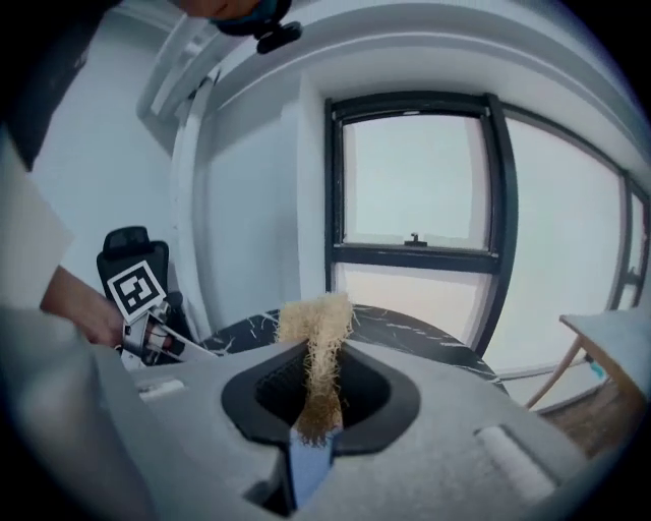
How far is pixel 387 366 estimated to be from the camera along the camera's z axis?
0.061 metres

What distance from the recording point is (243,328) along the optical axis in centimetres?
45.9

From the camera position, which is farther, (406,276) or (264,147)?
(406,276)

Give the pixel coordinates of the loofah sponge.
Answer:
(315, 346)

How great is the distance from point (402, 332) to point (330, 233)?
1.863 feet

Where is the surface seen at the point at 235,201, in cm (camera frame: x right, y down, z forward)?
(-47.6, -30.6, 71.4)

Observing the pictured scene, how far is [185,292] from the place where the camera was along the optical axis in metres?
0.691

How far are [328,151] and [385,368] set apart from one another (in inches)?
35.84

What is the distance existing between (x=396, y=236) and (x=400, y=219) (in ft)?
0.310

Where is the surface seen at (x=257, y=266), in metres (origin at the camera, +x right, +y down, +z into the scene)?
(-0.335, 0.031, 0.719)

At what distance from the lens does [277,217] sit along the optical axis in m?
0.606

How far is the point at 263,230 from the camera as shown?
661mm

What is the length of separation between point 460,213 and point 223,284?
143.7 centimetres

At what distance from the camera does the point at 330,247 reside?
2.682ft

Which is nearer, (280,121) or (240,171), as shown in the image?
(280,121)

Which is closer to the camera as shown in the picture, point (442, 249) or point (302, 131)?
point (302, 131)

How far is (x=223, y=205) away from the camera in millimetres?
762

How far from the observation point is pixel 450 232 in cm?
65.4
